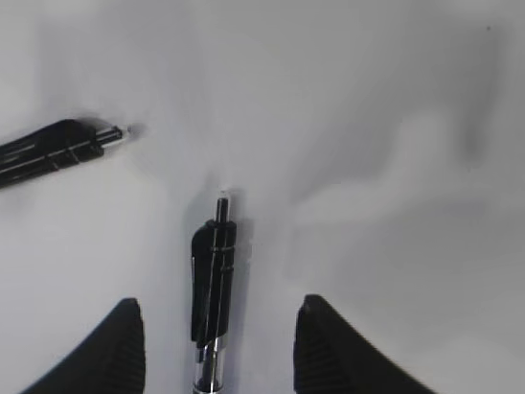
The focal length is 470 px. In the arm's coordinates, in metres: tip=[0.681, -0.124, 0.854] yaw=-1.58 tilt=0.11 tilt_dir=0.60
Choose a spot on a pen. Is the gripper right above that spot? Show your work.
Pen: pixel (213, 244)
Where the gripper would land: (221, 240)
Offset right in the picture ≈ -0.002 m
Offset up in the picture ≈ -0.002 m
Picture right, in the arm's axes = (cos(yaw), sin(yaw)) = (cos(-1.58), sin(-1.58)) = (-0.009, -1.000)
Picture up, in the arm's axes = (-sin(yaw), cos(yaw)) = (1.000, -0.009)
Move = offset right × picture right + offset up × picture up = -0.002 × (-0.009, -1.000) + (-0.002) × (1.000, -0.009) = (-0.002, 0.002) m
New position = tip + move = (0.681, -0.124) + (-0.002, 0.002) = (0.679, -0.122) m
Distance to move = √((-0.002)² + 0.002²) = 0.003 m
Lined up (within 0.02 m)? 0.003 < 0.02, so yes
